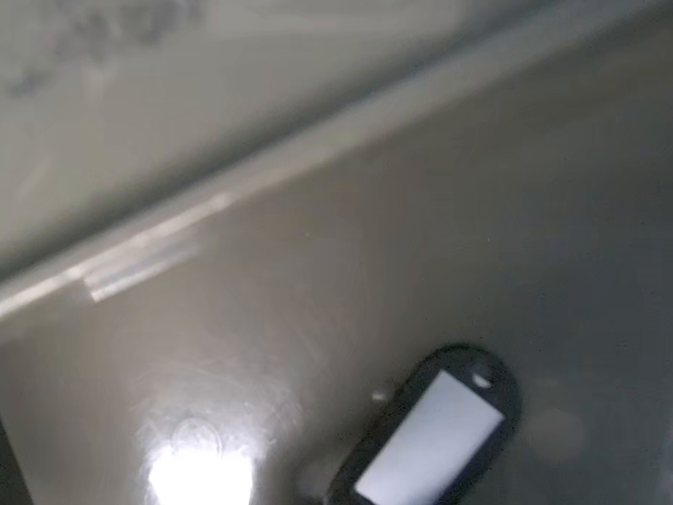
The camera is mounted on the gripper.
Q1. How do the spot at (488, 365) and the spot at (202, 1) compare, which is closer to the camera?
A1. the spot at (202, 1)

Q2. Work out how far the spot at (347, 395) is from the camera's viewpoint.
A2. 10.8 cm

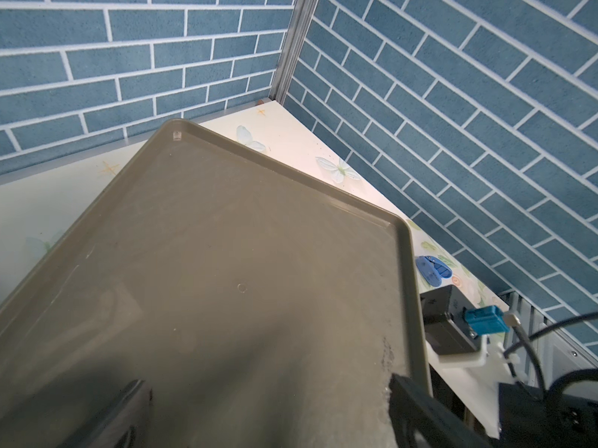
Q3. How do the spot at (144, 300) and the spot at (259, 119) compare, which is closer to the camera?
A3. the spot at (144, 300)

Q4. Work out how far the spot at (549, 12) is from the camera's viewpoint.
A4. 41.9 cm

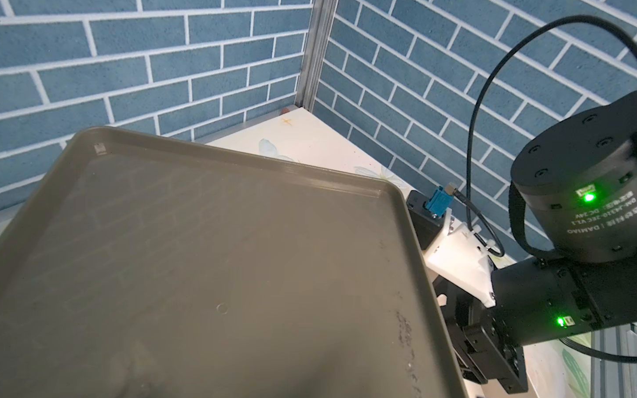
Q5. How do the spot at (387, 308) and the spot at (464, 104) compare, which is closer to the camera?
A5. the spot at (387, 308)

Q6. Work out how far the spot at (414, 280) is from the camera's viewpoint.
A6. 16.4 cm

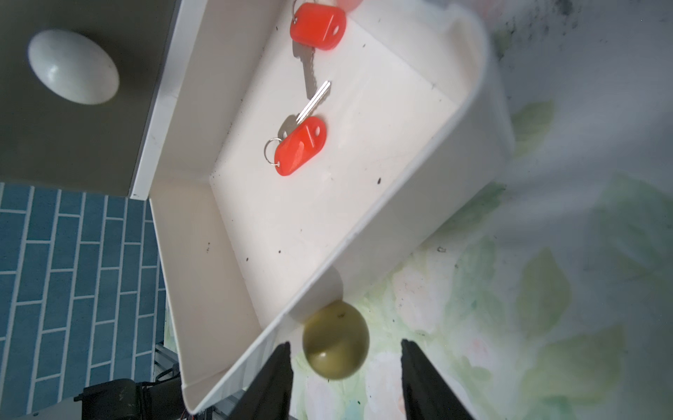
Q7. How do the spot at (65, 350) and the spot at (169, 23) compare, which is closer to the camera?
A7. the spot at (169, 23)

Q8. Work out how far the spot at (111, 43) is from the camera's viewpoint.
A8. 12.1 cm

